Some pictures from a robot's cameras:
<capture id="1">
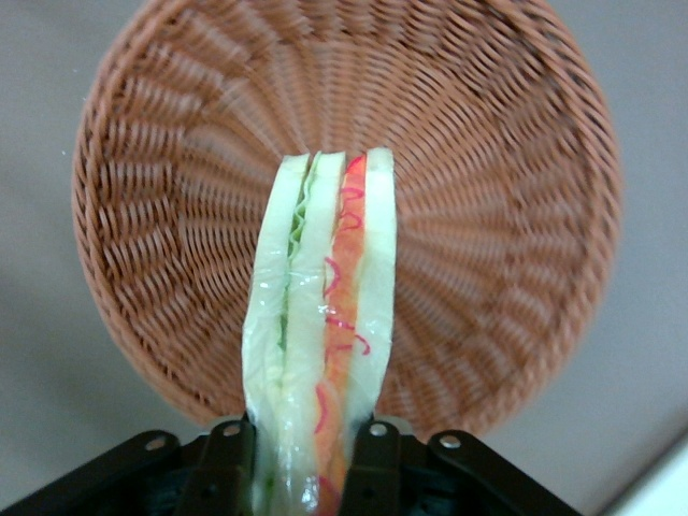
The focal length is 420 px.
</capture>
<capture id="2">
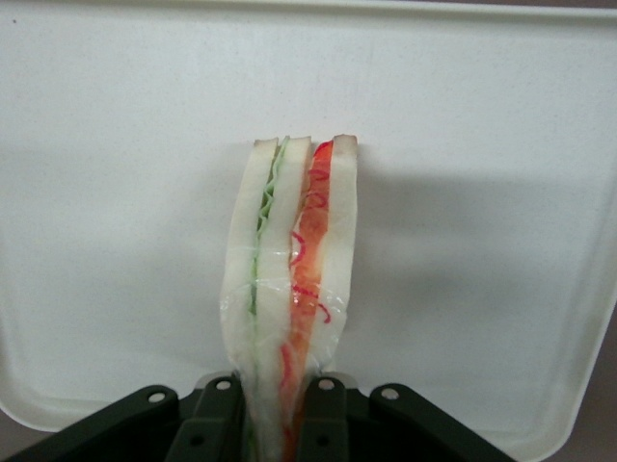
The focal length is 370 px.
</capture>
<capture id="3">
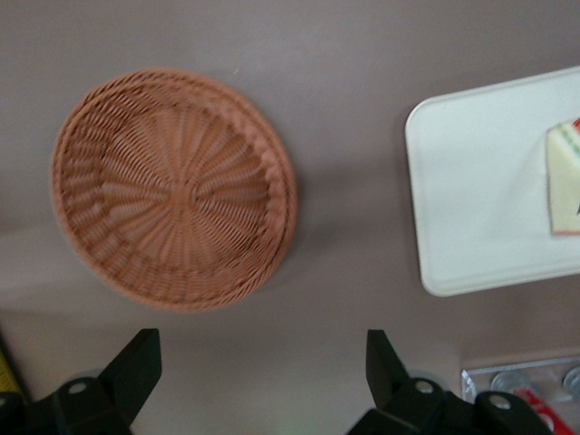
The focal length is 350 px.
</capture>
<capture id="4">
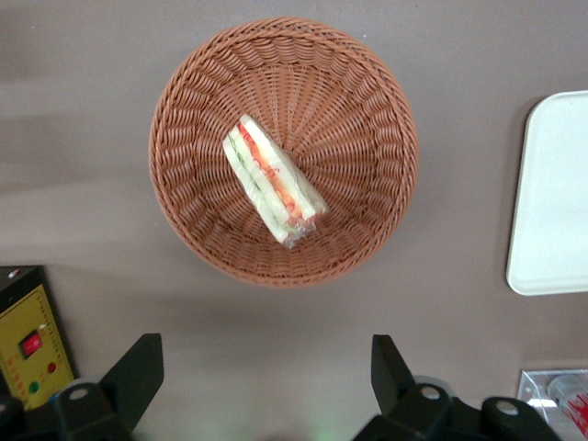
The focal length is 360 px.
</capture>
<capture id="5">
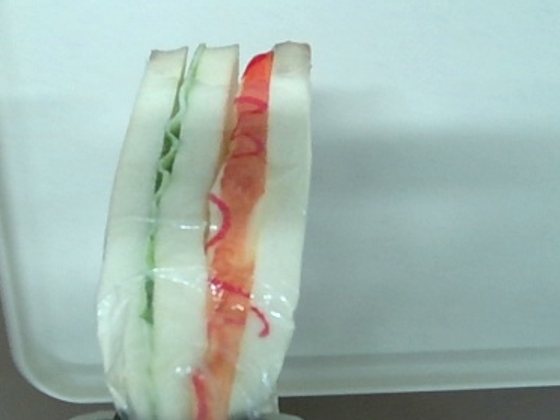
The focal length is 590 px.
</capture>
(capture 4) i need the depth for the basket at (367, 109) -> 40.1 cm
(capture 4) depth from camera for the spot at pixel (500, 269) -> 48.9 cm
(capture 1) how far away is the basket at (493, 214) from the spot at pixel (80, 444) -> 35.4 cm
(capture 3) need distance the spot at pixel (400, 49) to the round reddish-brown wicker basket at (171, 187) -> 32.2 cm
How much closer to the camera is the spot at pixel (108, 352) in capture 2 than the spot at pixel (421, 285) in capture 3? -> 25.2 cm
